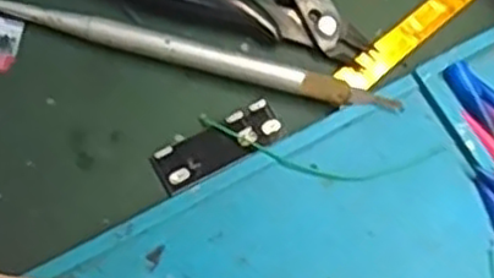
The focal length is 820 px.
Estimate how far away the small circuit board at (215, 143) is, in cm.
27.0
